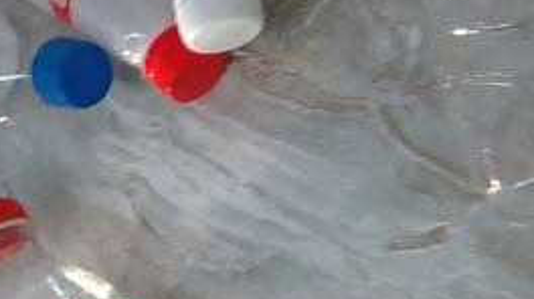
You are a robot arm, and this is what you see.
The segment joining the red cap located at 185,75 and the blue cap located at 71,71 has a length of 5.2 centimetres.
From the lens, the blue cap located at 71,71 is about 33.1 centimetres away.
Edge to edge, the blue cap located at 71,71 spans 3.3 centimetres.
